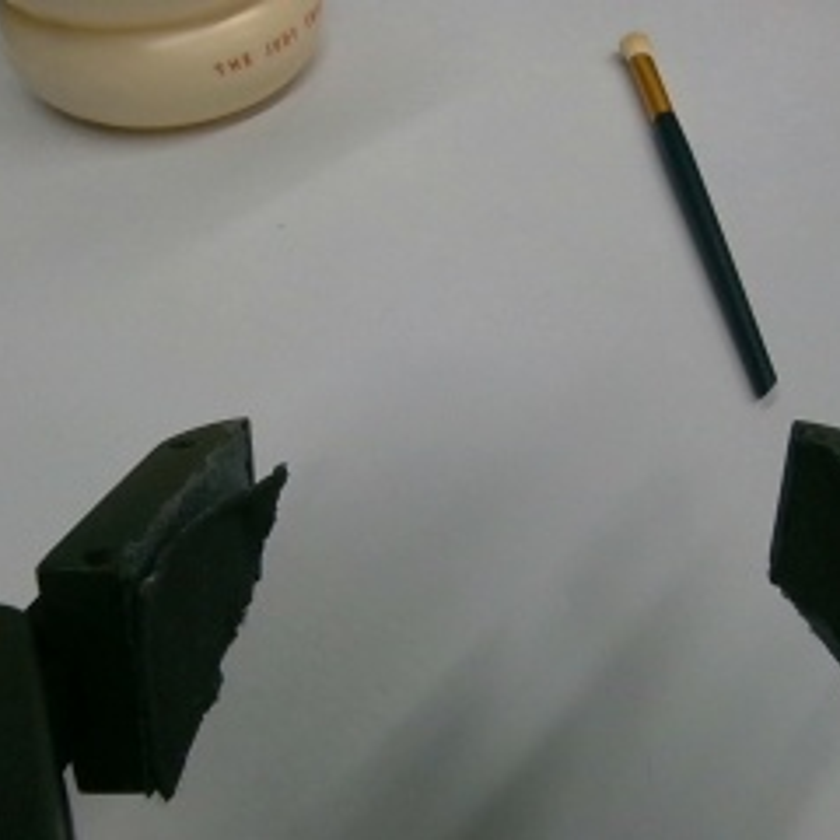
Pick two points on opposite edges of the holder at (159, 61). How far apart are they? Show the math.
Real size ≈ 8.9 cm
Edge pixels: (12, 64), (309, 64)
Size in the image = 309 − 12 = 297 px
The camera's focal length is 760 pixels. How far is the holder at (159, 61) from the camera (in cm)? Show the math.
Distance = focal length × real size ÷ size in the image = 760 × 8.9 ÷ 297 = 22.8 cm
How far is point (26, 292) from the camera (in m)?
0.202
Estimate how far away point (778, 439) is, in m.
0.176
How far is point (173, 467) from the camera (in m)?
0.086
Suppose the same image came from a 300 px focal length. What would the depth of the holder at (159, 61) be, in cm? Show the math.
Distance = focal length × real size ÷ size in the image = 300 × 8.9 ÷ 297 = 9.0 cm
